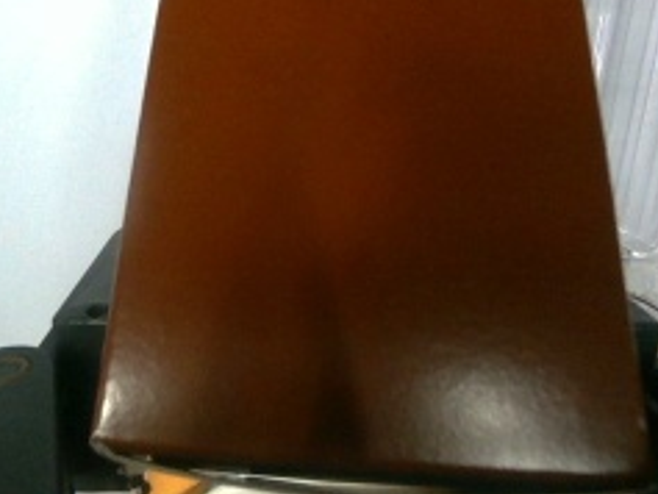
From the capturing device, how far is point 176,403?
6.9 centimetres

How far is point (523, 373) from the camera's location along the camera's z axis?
7.0 cm

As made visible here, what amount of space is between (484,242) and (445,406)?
0.063 ft

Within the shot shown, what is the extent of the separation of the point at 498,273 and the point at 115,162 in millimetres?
156

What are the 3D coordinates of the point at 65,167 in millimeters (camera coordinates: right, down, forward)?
(-89, -27, 194)

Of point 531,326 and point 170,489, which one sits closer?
point 531,326

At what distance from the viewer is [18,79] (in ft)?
0.61

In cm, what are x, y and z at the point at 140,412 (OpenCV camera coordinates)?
(-2.2, 1.9, 6.8)

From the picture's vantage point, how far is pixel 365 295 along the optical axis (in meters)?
0.07

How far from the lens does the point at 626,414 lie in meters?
0.07

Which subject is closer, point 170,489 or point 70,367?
point 70,367

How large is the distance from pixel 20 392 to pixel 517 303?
5.8 cm

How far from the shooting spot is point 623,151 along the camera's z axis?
0.679ft

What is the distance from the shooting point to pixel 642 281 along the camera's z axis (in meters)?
0.22

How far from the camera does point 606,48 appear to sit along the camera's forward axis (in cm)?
19.7

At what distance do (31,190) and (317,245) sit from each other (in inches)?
6.27

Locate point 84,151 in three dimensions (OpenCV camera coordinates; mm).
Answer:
(-81, -32, 193)

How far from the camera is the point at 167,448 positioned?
68 mm

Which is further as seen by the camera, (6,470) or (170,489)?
(170,489)

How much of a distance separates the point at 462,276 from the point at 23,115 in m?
0.17
